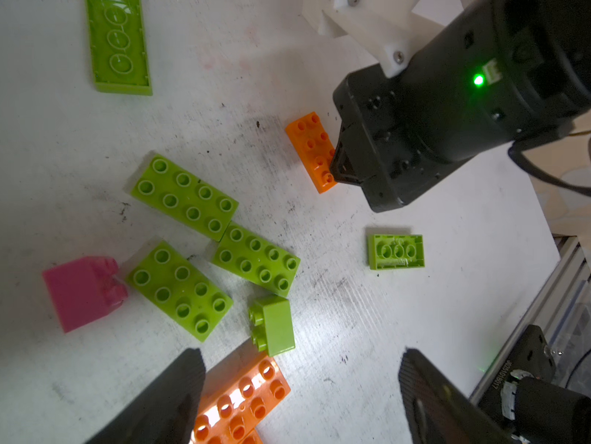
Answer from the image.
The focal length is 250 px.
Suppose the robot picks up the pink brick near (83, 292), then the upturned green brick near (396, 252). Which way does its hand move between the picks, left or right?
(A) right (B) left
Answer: (A) right
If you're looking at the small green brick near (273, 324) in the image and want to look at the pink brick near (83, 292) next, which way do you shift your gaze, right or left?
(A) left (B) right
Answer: (A) left
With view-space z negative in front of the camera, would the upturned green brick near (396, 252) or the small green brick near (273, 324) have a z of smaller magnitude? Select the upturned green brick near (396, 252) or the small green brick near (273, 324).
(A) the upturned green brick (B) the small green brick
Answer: (B) the small green brick
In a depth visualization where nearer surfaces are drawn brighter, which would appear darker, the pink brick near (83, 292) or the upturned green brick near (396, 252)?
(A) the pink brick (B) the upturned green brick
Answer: (B) the upturned green brick
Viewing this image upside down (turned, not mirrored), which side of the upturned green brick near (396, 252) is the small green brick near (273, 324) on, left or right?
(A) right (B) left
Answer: (A) right
